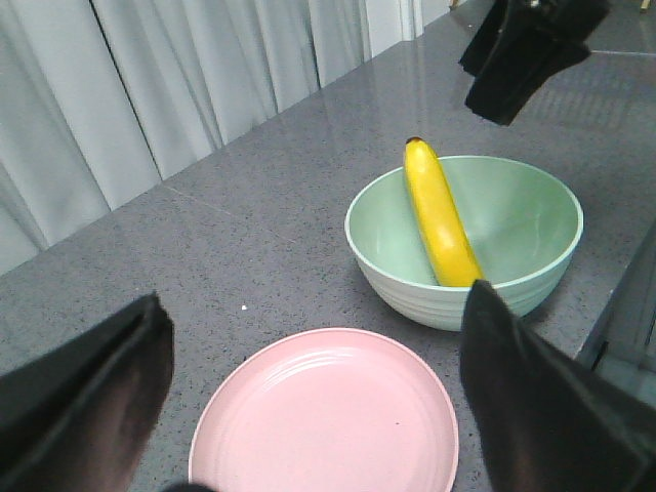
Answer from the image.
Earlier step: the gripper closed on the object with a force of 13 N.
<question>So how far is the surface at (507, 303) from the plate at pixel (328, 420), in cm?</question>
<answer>Looks like 16.8 cm.</answer>
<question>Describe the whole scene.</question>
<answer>A pale green bowl holding a yellow, banana-like object sits on a dark grey speckled surface, with a pale pink plate in front of it. Dark, blurry gripper parts show at the lower corners, and another black mechanical part reaches in at the top right. A light grey curtain or ridged panel is in the background at the upper left.</answer>
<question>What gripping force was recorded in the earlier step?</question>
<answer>The recorded gripping force was 13 N.</answer>
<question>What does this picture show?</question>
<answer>It shows a pink plate and a light green bowl with a yellow, banana-like object in it on a dark grey surface, with black robot parts around the edges.</answer>
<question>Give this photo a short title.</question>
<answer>Yellow banana in a green bowl</answer>
